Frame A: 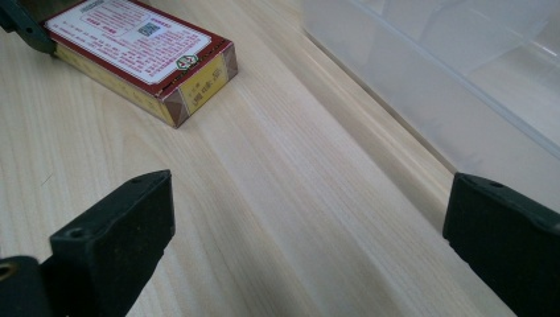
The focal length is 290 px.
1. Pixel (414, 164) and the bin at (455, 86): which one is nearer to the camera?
the bin at (455, 86)
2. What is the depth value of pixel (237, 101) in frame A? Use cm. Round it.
about 18 centimetres
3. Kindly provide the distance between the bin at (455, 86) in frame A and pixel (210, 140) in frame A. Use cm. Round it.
about 12 centimetres
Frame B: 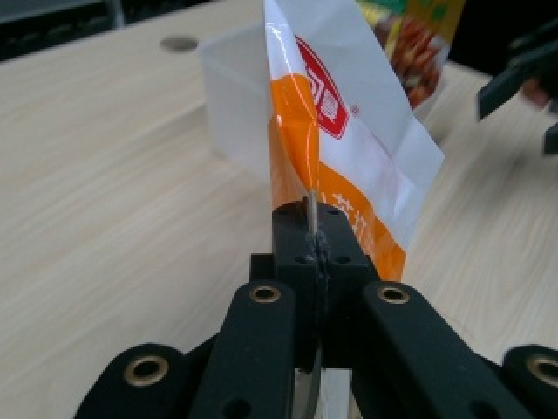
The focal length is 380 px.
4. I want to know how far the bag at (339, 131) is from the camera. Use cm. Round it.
about 14 centimetres
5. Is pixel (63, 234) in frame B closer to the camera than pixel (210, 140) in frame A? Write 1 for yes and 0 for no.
0
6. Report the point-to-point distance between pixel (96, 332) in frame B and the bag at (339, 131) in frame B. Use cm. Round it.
about 18 centimetres
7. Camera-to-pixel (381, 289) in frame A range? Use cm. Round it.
about 12 centimetres
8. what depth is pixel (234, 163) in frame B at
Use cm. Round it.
about 33 centimetres
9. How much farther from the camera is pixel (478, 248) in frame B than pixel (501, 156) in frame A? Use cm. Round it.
18 centimetres
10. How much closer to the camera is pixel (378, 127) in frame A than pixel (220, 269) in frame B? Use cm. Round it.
9 centimetres
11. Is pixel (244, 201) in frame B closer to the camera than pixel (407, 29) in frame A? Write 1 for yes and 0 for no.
0
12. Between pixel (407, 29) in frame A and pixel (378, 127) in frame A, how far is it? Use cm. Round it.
about 6 centimetres
